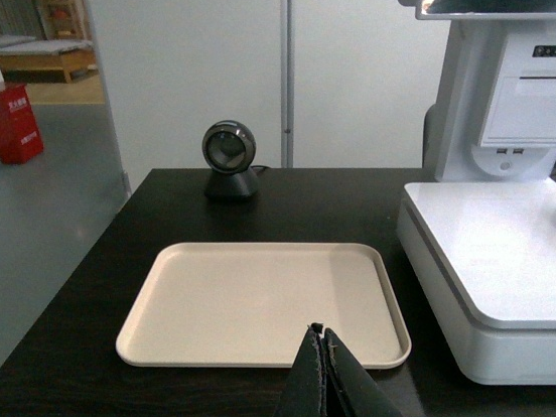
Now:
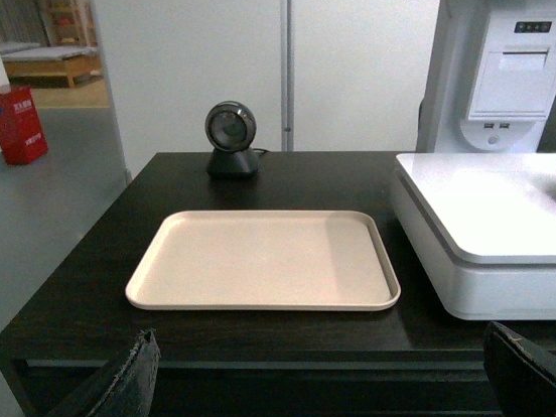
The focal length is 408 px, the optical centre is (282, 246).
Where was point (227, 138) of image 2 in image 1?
[225, 159]
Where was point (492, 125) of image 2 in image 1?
[505, 150]
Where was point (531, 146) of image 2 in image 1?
[545, 171]
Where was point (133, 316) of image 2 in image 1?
[124, 374]
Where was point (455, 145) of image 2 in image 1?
[465, 169]
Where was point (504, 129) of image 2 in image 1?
[517, 154]
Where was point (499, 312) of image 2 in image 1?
[520, 377]
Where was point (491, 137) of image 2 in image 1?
[503, 163]
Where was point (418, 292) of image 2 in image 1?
[429, 343]
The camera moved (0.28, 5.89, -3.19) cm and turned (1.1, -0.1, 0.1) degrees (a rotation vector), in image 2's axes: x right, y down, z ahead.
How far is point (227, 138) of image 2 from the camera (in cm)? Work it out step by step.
In image 1: (225, 159)
Lens distortion: small
Corrected for the turn = (225, 159) rotated by (-1.1, 0.1, -0.1) degrees = (226, 167)
Shift in y = 167 − 138 = 29 px
Pixels from centre = 167 − 246 = -79 px
Depth = (focal length × move down − pixels from centre × move ahead) ÷ shift = (408 × 5.89 − (-79) × (-3.19)) ÷ 29 = (2403.12 − 252.01) ÷ 29 = 2151.11 ÷ 29 = 74.2 cm
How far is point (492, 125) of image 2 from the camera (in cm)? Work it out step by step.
In image 1: (505, 150)
Lens distortion: small
Corrected for the turn = (505, 150) rotated by (-1.1, 0.1, -0.1) degrees = (505, 158)
Shift in y = 158 − 125 = 33 px
Pixels from centre = 158 − 246 = -88 px
Depth = (focal length × move down − pixels from centre × move ahead) ÷ shift = (408 × 5.89 − (-88) × (-3.19)) ÷ 33 = (2403.12 − 280.72) ÷ 33 = 2122.4 ÷ 33 = 64.3 cm
